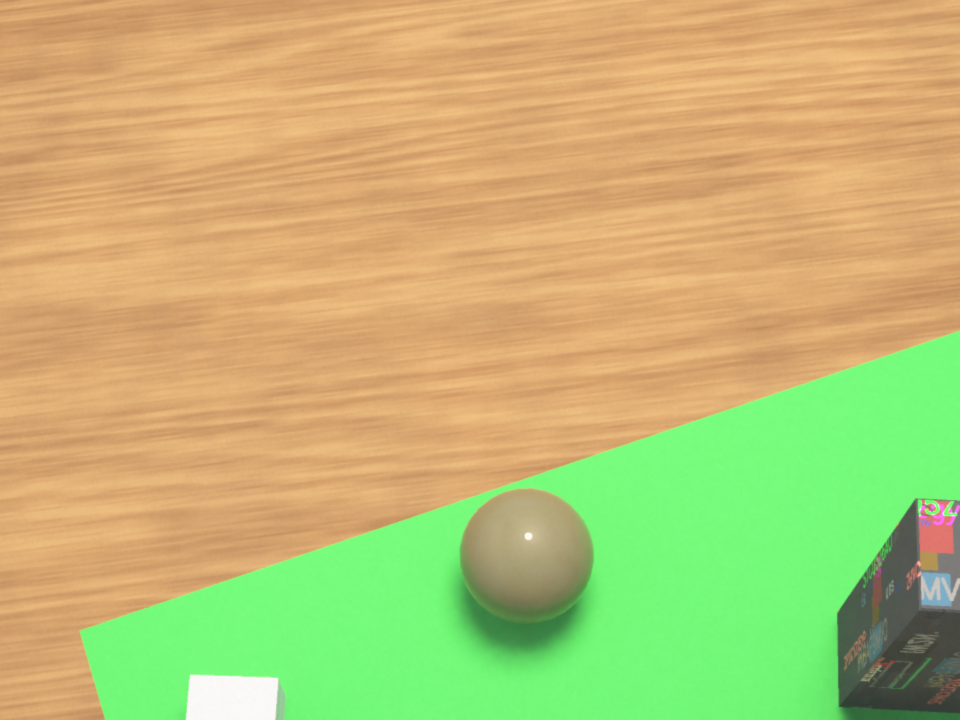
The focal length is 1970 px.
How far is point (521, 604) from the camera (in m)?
0.805
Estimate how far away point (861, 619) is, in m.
0.789
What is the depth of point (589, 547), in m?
0.817
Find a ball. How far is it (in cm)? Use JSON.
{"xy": [526, 555], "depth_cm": 79.9}
